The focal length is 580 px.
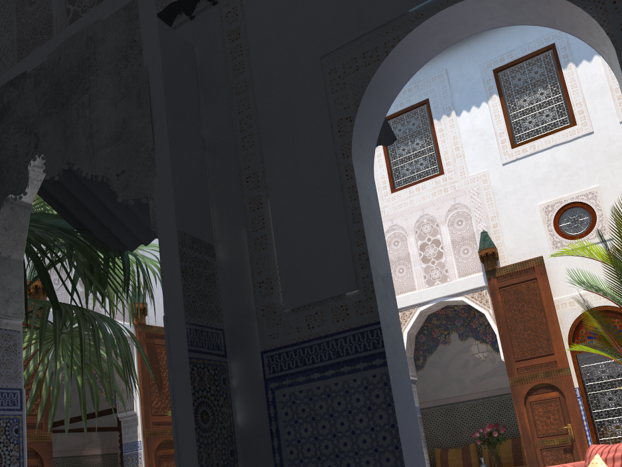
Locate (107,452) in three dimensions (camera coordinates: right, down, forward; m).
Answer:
(-3.14, 3.34, 8.52)

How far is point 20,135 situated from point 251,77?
91cm

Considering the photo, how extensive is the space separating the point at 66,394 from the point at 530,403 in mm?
4229

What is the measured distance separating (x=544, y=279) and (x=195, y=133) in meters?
4.64

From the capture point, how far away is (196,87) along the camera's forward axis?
223cm

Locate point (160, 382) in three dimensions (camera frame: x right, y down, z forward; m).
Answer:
(-1.62, 1.59, 6.07)

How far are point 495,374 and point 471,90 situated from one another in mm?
3813

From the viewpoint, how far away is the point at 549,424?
539cm

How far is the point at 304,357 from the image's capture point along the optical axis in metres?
1.72

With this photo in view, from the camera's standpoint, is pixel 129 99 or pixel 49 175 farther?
pixel 49 175

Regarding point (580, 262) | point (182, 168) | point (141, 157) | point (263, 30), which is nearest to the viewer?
point (141, 157)

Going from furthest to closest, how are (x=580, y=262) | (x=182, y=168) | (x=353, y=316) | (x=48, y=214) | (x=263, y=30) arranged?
(x=580, y=262) > (x=48, y=214) > (x=263, y=30) > (x=182, y=168) > (x=353, y=316)

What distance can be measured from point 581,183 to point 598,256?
3.78 feet

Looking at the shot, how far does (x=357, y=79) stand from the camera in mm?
1886

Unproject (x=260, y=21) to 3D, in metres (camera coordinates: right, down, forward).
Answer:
(-0.17, -0.72, 2.15)

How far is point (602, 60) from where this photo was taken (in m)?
6.21

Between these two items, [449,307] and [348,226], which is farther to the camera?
[449,307]

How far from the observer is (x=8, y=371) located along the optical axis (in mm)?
2334

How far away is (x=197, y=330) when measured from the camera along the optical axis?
5.83 feet

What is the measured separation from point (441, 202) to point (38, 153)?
5103 mm

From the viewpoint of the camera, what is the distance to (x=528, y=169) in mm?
6270

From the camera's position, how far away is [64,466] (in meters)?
7.81

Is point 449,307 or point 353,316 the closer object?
point 353,316
